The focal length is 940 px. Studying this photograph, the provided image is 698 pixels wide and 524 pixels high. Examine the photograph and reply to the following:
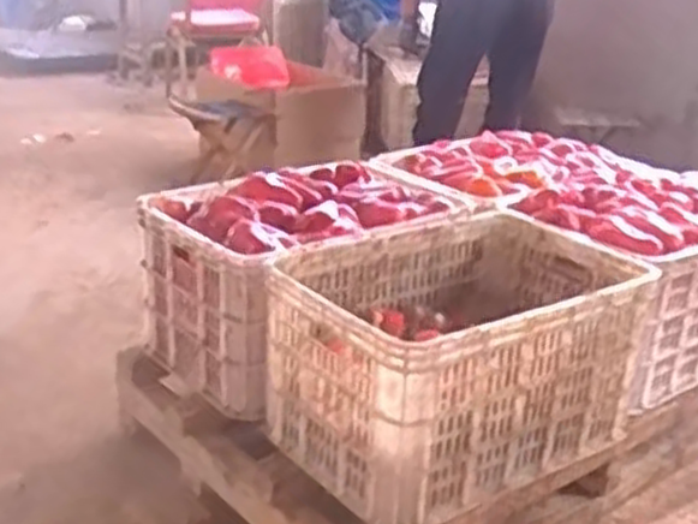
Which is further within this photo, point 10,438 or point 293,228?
point 10,438

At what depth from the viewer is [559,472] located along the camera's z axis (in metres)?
1.463

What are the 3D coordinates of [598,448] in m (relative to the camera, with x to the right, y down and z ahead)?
(0.403, 0.301, 1.505)

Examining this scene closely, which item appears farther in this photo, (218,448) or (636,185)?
(636,185)

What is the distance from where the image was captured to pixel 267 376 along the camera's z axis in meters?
1.471

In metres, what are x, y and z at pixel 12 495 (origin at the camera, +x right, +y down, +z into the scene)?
(-0.577, 0.401, 1.620)

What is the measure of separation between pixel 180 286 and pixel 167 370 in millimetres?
198

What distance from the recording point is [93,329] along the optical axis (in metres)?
2.270

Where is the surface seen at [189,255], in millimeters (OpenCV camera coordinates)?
(-263, -11, 1557)

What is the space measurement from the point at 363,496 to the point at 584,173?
0.977 meters

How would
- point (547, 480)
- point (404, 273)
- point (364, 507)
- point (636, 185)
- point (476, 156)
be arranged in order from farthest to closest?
point (476, 156) > point (636, 185) > point (404, 273) > point (547, 480) > point (364, 507)

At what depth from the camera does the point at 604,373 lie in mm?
1443

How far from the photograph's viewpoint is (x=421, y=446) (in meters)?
1.231

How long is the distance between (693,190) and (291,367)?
90.9 centimetres

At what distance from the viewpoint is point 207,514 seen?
5.063 ft

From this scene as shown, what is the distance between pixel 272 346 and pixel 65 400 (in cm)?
68.1

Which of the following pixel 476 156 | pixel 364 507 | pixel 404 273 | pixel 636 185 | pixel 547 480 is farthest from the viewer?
pixel 476 156

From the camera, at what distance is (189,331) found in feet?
5.303

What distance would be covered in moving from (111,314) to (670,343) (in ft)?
4.441

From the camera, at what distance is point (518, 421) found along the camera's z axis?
134.7cm

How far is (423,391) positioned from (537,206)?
24.71 inches

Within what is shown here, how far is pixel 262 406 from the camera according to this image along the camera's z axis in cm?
154.0

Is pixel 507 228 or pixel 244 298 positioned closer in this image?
pixel 244 298
